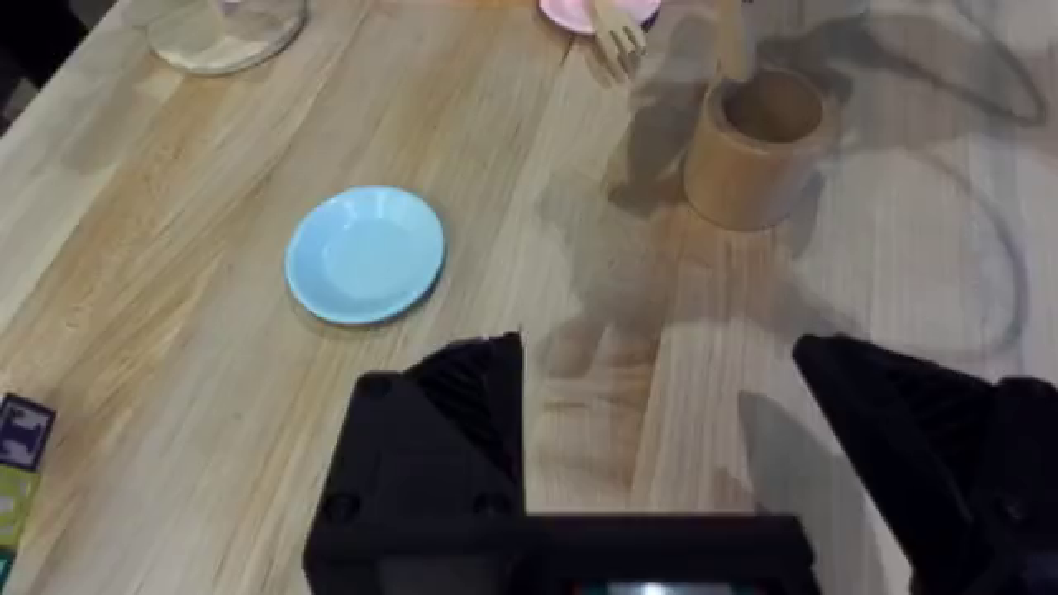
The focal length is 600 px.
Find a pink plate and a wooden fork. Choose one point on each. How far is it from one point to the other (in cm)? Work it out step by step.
Pink plate: pixel (571, 23), depth ≈ 36.6 cm
Wooden fork: pixel (619, 32), depth ≈ 35.1 cm
Difference in the image plane ≈ 2.9 cm
Depth difference = 36.6 − 35.1 = 1.5 cm
Distance = √(difference in the image plane² + depth difference²) = √(2.9² + 1.5²) = 3.3 cm
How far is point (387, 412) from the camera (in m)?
0.13
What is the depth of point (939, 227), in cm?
30.2
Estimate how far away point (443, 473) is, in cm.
11.6
